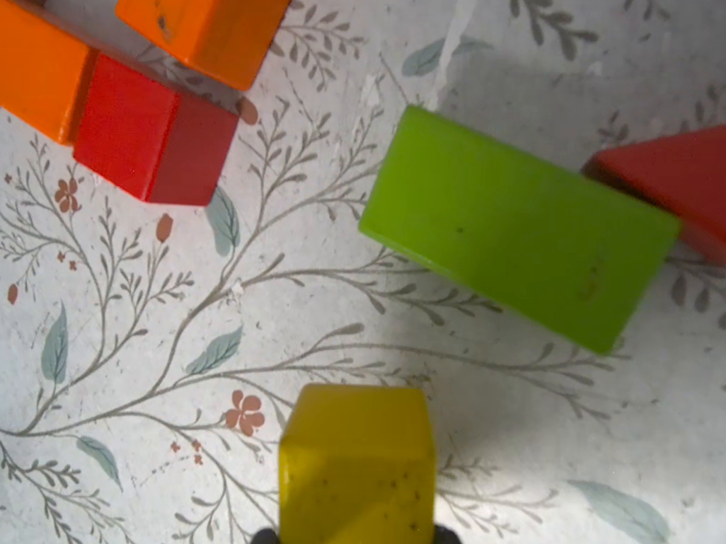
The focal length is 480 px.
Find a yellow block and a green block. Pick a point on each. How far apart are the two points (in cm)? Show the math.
Yellow block: at (358, 453), depth ≈ 8.0 cm
Green block: at (551, 244), depth ≈ 9.9 cm
Offset across the image ≈ 5.3 cm
Depth offset = 9.9 − 8.0 = 1.9 cm
Straight-line distance = √(offset across the image² + depth offset²) = √(5.3² + 1.9²) = 5.6 cm
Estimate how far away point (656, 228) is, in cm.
9.3
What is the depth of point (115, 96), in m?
0.134
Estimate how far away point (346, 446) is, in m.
0.081
